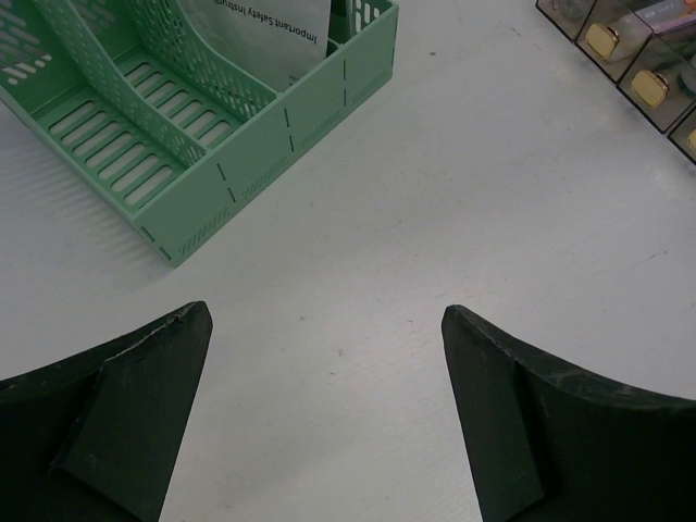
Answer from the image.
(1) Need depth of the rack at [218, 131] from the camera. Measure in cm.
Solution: 46.1
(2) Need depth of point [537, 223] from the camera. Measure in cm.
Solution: 40.7
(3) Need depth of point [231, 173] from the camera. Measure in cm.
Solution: 37.4
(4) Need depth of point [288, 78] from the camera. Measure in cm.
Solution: 42.6
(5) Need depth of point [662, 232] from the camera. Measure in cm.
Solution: 39.9
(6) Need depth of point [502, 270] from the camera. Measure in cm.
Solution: 38.8
